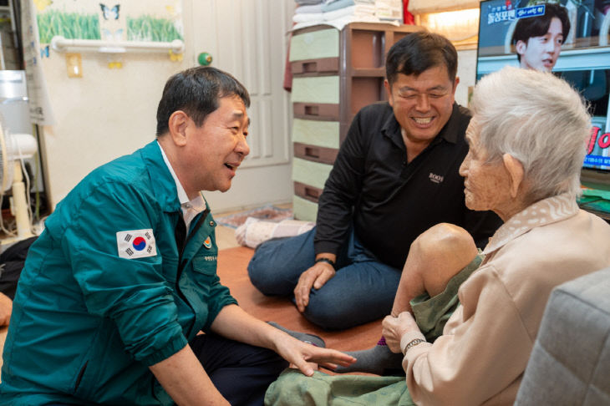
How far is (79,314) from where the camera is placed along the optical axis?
1030mm

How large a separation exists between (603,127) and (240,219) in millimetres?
2352

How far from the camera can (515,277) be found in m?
0.77

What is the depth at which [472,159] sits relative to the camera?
1.03 meters

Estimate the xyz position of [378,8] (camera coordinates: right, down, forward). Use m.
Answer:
(0.42, -1.10, 2.84)

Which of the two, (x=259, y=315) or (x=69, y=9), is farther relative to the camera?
(x=69, y=9)

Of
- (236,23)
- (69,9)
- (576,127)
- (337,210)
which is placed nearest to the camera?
(576,127)

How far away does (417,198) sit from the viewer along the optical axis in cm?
185

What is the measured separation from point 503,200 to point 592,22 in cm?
128

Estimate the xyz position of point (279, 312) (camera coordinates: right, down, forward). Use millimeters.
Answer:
(-107, 461, 2100)

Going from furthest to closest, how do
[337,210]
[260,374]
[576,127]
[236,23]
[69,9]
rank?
[236,23], [69,9], [337,210], [260,374], [576,127]

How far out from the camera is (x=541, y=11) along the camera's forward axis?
2.00 metres

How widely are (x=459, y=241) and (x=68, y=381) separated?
3.08 ft

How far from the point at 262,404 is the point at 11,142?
2.25 metres

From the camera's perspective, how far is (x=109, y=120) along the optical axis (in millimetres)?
3281

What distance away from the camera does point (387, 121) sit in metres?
1.94

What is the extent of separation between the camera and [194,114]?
1121 millimetres

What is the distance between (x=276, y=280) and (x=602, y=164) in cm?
135

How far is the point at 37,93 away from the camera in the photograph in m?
3.19

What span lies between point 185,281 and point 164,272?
0.09 m

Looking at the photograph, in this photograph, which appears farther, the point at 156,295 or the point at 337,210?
the point at 337,210

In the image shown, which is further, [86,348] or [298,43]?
[298,43]

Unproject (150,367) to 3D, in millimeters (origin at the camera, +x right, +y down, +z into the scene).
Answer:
(-312, 334, 1014)
